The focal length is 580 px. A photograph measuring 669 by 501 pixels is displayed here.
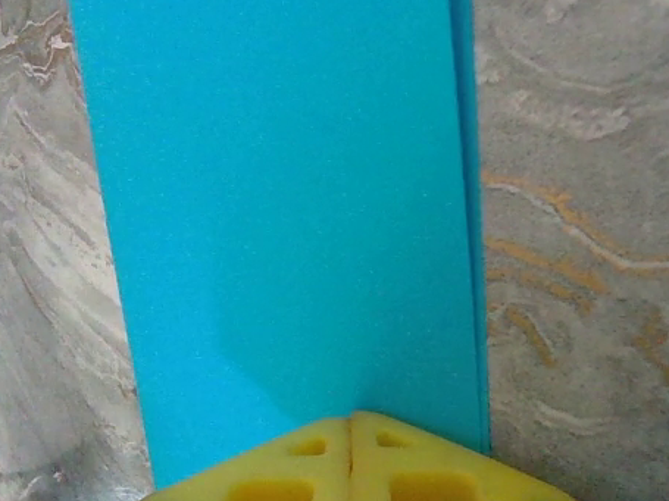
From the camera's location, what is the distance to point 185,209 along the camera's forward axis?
115 millimetres

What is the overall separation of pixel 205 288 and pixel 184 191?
2.0 centimetres

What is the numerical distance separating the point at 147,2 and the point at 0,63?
0.091 meters

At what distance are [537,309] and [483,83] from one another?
1.12 inches

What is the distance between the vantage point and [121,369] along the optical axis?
154 mm

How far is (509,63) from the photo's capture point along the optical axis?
0.066 m

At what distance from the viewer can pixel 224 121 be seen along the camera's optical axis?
10.1 cm

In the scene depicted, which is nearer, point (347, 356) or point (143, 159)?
point (347, 356)

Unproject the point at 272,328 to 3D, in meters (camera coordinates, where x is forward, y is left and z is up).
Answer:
(0.104, 0.011, -0.014)

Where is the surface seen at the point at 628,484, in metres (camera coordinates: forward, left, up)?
(0.067, -0.034, -0.027)

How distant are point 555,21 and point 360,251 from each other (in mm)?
41

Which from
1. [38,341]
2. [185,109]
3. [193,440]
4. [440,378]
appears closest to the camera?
[440,378]

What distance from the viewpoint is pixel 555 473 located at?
7.3 cm

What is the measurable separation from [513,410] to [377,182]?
0.117ft

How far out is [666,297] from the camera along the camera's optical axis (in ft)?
0.196

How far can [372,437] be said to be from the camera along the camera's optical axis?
83 mm

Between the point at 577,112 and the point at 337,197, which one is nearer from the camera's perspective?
the point at 577,112

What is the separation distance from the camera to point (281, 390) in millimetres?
106

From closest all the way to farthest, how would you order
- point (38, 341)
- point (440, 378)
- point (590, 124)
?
point (590, 124) < point (440, 378) < point (38, 341)

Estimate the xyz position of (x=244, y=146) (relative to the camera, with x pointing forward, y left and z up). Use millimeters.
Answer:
(98, 15, 18)

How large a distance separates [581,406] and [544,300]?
0.044 ft

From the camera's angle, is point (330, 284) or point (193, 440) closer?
point (330, 284)

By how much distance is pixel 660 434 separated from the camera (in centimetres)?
6.3
